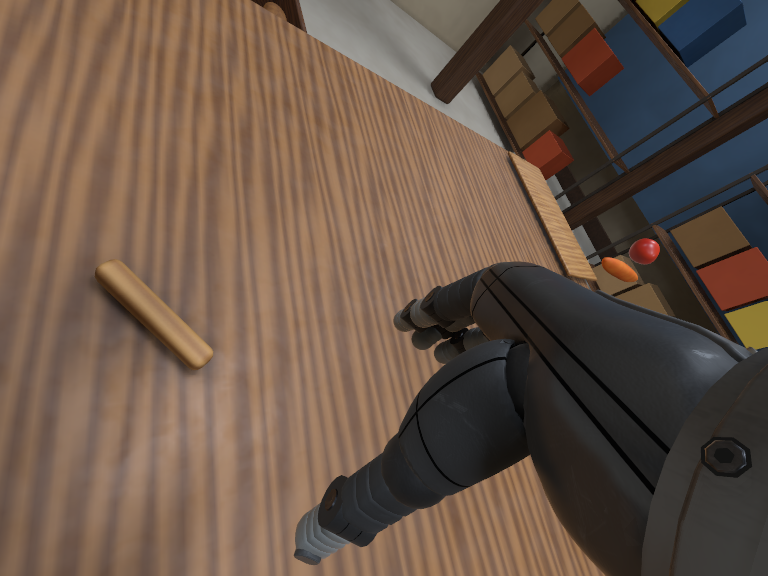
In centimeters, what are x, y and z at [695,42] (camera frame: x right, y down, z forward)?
(249.2, -196.4, 284.1)

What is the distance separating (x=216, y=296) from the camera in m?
0.395

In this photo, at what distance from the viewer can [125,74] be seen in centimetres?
45.2

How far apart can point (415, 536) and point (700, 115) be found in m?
5.184

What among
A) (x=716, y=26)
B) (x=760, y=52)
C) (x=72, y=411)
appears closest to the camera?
(x=72, y=411)

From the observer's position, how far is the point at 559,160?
3.679 metres

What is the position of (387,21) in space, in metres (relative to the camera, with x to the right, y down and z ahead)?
(0.035, -2.638, 3.515)

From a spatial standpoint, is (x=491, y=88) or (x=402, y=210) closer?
(x=402, y=210)

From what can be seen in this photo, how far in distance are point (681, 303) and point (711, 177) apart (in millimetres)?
1399

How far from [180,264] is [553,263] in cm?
101.9

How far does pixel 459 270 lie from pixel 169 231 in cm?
52.1

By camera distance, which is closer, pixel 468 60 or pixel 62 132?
pixel 62 132

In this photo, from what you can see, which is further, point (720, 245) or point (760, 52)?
point (760, 52)

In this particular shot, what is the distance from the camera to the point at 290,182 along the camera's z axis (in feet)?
1.794

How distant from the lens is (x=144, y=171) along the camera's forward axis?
0.409m

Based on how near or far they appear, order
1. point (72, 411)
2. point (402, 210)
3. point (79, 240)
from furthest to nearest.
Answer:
1. point (402, 210)
2. point (79, 240)
3. point (72, 411)

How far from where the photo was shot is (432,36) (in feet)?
13.968

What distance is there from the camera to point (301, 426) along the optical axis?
0.388 metres

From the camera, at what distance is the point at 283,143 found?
22.73 inches

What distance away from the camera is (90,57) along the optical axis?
17.03 inches

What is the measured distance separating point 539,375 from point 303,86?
30.12 inches

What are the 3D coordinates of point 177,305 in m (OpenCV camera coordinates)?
(-0.213, 0.018, 0.366)

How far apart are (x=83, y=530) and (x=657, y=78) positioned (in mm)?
5721
